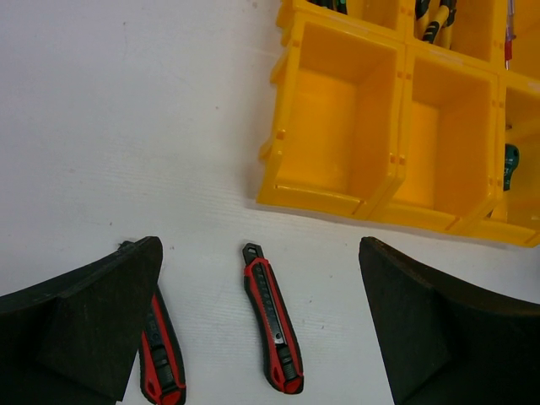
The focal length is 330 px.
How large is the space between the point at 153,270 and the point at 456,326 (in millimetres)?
115

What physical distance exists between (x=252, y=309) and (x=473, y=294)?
0.926 ft

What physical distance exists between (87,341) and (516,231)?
45.5 centimetres

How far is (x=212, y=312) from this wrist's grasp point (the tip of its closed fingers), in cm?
20.7

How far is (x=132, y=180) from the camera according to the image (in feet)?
1.048

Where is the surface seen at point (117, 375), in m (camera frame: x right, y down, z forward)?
(-0.051, 0.056, 0.108)

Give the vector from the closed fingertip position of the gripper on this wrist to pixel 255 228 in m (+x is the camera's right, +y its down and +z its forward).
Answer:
(-0.012, 0.006, 0.199)

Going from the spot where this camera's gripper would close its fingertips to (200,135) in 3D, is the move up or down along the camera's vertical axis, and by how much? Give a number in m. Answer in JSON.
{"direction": "up", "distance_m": 0.090}

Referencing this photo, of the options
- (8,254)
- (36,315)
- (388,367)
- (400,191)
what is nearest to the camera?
(36,315)

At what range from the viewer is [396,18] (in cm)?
33.0

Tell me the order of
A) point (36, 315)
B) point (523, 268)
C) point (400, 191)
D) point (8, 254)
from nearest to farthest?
point (36, 315)
point (8, 254)
point (400, 191)
point (523, 268)

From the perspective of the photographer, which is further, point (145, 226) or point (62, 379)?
point (145, 226)

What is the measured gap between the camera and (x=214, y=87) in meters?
0.350

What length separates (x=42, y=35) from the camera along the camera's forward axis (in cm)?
31.0

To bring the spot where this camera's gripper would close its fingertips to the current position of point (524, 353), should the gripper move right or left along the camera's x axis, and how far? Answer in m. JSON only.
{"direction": "right", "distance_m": 0.048}

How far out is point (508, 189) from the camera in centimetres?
41.9

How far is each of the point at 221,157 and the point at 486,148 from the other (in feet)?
0.921

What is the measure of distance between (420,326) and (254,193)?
0.896 ft

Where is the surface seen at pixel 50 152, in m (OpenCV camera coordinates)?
(-0.206, -0.051, 0.302)

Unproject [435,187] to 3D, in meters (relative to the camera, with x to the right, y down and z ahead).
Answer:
(0.203, -0.024, 0.407)

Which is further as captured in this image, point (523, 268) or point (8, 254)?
point (523, 268)

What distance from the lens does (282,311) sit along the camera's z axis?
33.2 cm

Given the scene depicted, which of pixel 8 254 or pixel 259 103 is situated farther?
pixel 259 103

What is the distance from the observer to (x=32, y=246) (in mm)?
292

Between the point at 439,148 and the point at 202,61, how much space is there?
0.994ft

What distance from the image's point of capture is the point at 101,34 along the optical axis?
0.324 m

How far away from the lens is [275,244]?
353 millimetres
